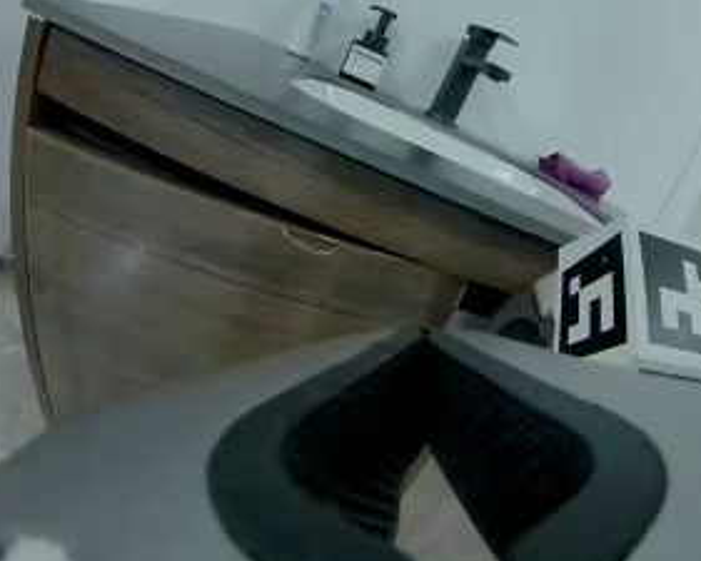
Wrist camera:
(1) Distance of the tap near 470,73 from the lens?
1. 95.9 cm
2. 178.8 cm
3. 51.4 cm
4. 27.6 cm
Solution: 3
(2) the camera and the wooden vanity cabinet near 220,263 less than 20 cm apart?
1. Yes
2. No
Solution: 2
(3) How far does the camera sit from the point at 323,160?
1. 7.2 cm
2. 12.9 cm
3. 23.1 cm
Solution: 3
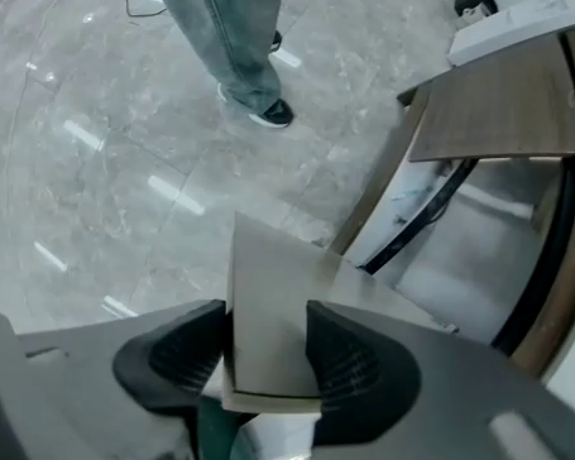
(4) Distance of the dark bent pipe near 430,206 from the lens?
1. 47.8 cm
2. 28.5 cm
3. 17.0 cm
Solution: 1
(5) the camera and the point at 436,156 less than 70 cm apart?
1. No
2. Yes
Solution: 2
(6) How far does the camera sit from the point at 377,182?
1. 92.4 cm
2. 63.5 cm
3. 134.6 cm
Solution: 2
